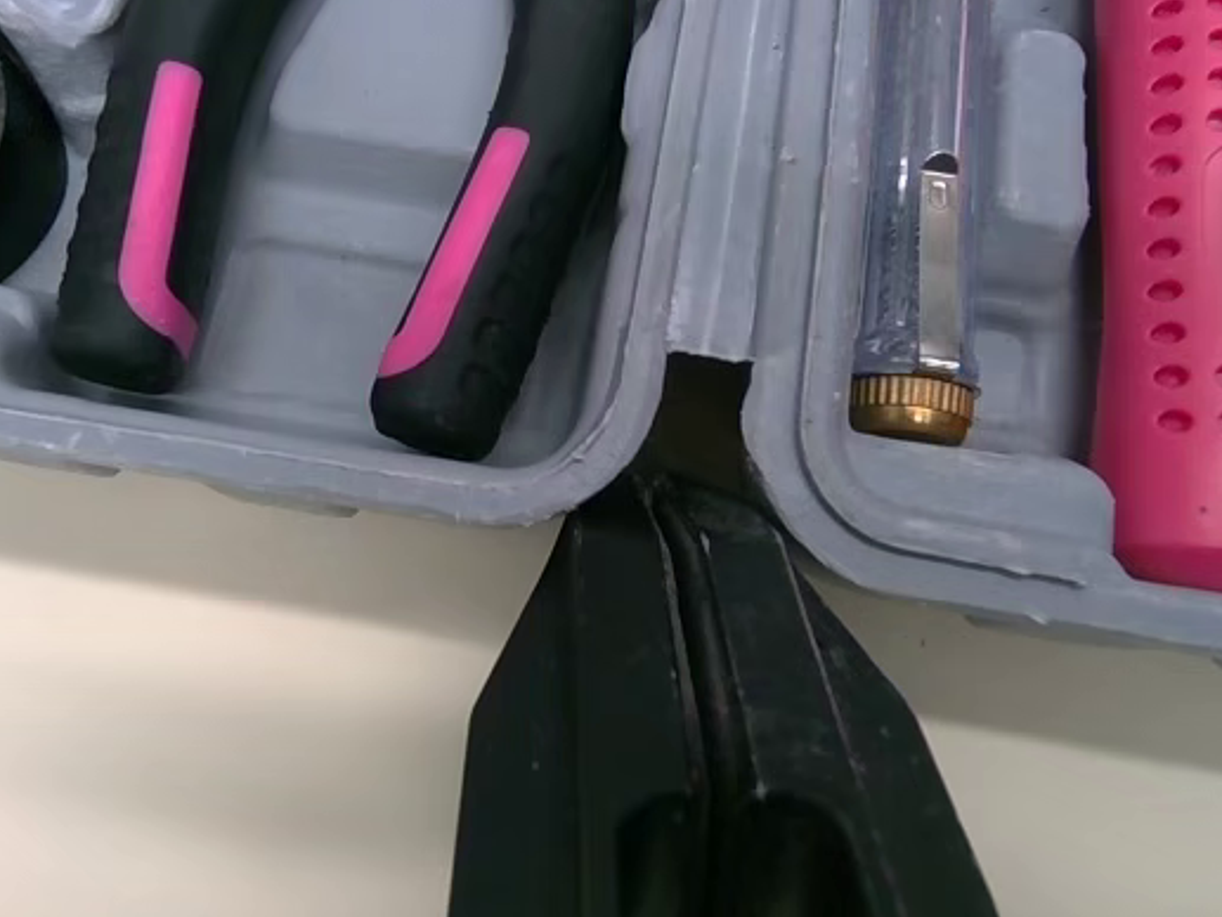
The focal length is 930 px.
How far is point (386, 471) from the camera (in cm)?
7.8
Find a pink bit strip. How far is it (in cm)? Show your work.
Location: (481, 204)
Edges: (400, 373), (517, 130)
Span in pixels = sqrt((517 - 400)^2 + (373 - 130)^2) = 270 px
True span ≈ 2.6 cm
Depth = focal length * true span / span in pixels = 930 * 2.6 / 270 = 9.0 cm
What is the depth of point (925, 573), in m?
0.076
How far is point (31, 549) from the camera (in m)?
0.097
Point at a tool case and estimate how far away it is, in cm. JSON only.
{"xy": [722, 256], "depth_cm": 8.4}
